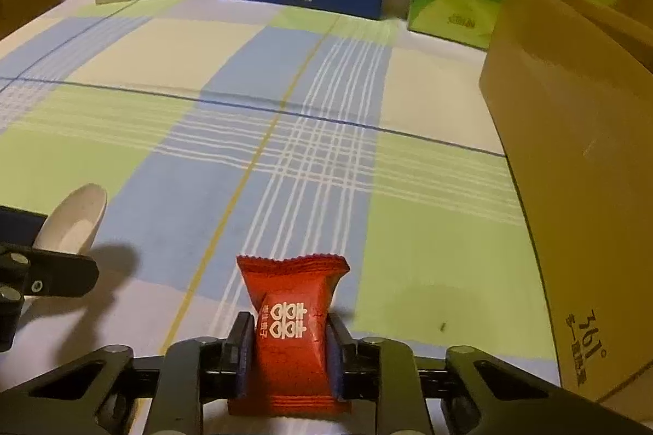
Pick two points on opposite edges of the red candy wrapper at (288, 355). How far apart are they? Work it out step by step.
Real size: about 5.4 cm
Endpoints: (288, 260), (289, 414)
Size in the image = sqrt((289 - 288)^2 + (414 - 260)^2) = 154 px
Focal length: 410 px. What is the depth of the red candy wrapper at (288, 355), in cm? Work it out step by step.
Distance = focal length * real size / size in the image = 410 * 5.4 / 154 = 14.4 cm
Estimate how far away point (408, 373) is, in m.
0.08
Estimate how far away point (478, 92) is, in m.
0.35
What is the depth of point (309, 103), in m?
0.31
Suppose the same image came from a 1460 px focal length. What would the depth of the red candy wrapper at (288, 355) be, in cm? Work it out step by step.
Distance = focal length * real size / size in the image = 1460 * 5.4 / 154 = 51.2 cm
